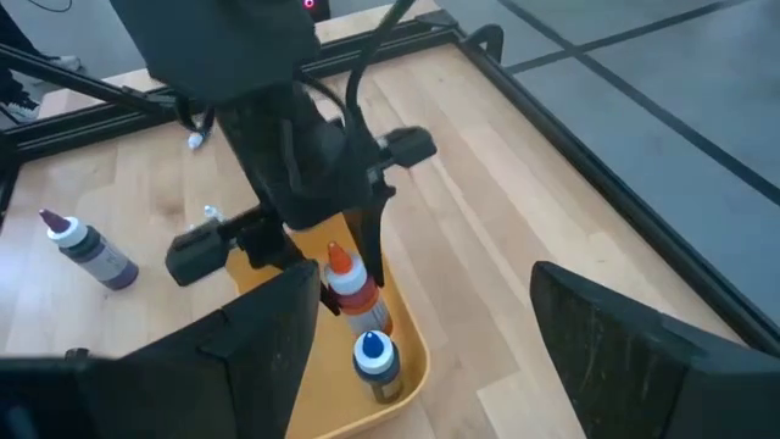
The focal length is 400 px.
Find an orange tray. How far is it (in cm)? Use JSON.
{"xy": [336, 410], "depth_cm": 34.3}
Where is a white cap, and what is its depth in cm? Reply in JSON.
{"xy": [71, 237], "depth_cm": 37.3}
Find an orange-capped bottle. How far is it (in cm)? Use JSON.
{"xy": [350, 282], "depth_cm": 27.1}
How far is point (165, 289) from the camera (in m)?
0.435
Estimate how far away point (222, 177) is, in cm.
53.7
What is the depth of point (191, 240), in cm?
22.6
